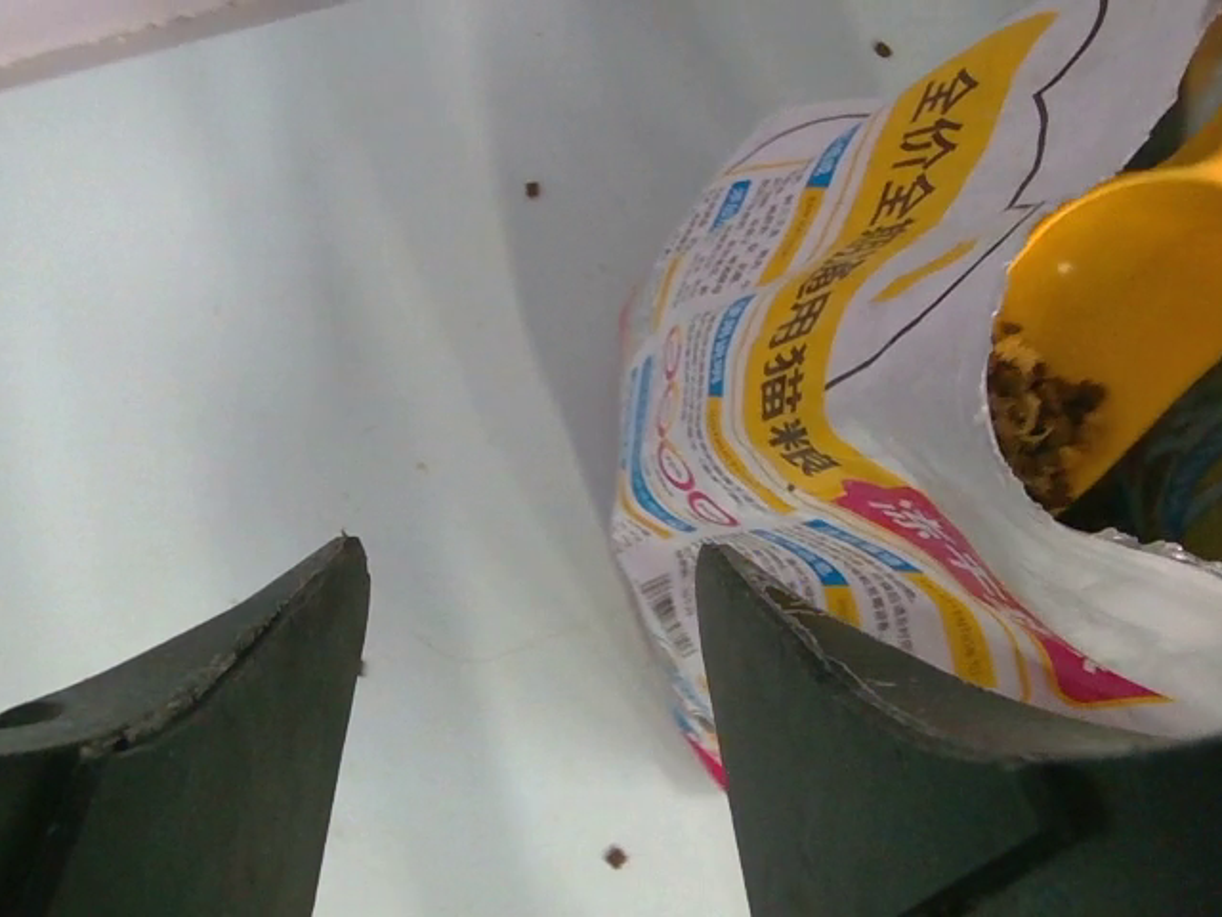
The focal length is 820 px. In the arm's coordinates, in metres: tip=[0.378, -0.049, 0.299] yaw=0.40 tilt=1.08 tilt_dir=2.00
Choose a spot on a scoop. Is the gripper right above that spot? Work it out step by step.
Scoop: pixel (1146, 272)
Going straight down, the gripper lands at: (556, 604)
Gap right in the image ≈ 0.153 m
Gap up in the image ≈ 0.073 m
Image right, in the arm's axes = (cos(yaw), sin(yaw)) = (cos(0.40), sin(0.40)) = (0.921, 0.389)
Image up, in the arm's axes = (-sin(yaw), cos(yaw)) = (-0.389, 0.921)
Move = gap right × image right + gap up × image up = 0.153 × (0.921, 0.389) + 0.073 × (-0.389, 0.921) = (0.113, 0.127) m
Target = tip + move = (0.378, -0.049) + (0.113, 0.127) = (0.491, 0.078) m
Length of the move = √(0.113² + 0.127²) = 0.170 m
Lined up (within 0.02 m)? 0.170 ≥ 0.02, so no
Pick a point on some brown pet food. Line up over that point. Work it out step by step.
Brown pet food: pixel (1045, 405)
Going straight down, the gripper lands at: (556, 604)
Gap right in the image ≈ 0.138 m
Gap up in the image ≈ 0.046 m
Image right, in the arm's axes = (cos(yaw), sin(yaw)) = (cos(0.40), sin(0.40)) = (0.921, 0.389)
Image up, in the arm's axes = (-sin(yaw), cos(yaw)) = (-0.389, 0.921)
Move = gap right × image right + gap up × image up = 0.138 × (0.921, 0.389) + 0.046 × (-0.389, 0.921) = (0.109, 0.096) m
Target = tip + move = (0.378, -0.049) + (0.109, 0.096) = (0.487, 0.047) m
Length of the move = √(0.109² + 0.096²) = 0.145 m
Lined up before moving (within 0.02 m)? 0.145 ≥ 0.02, so no
